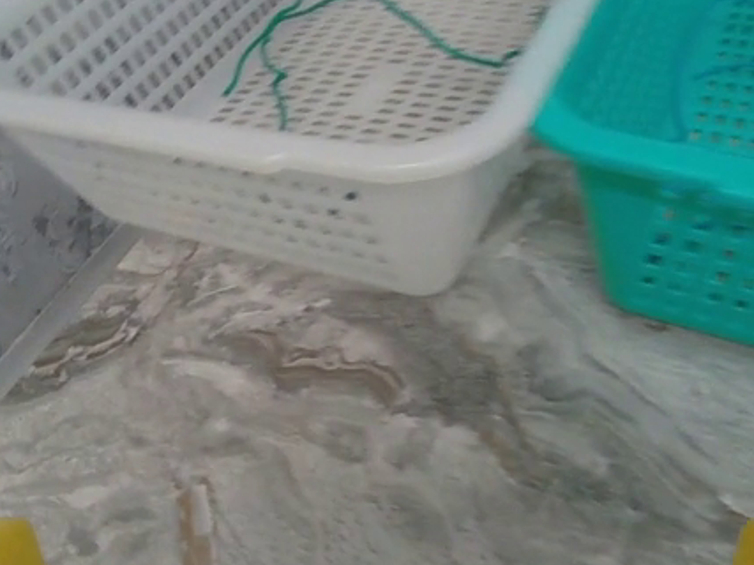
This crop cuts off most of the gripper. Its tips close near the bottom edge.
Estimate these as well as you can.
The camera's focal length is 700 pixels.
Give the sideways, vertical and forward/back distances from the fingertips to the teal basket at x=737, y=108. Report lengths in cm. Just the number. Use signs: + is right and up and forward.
(17.9, 0.9, 28.9)
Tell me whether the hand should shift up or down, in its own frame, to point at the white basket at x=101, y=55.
up
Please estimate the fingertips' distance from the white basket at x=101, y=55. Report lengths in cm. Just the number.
33.6
